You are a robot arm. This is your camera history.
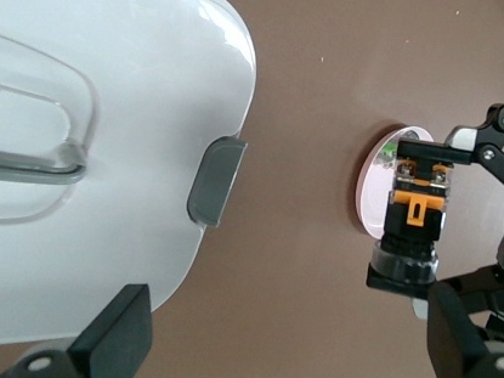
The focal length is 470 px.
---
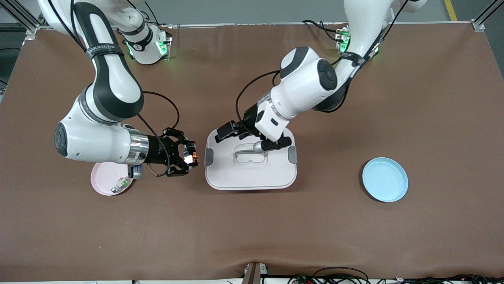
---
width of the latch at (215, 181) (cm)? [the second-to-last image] 2.6
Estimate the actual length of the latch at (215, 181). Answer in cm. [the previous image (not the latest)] 6.4
